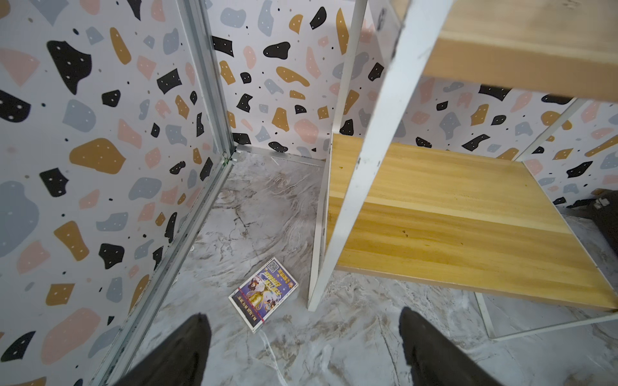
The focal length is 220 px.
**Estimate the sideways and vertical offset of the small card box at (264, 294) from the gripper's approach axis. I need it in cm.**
6.1 to the left and 17.3 down

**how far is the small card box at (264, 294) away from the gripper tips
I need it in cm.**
24.7

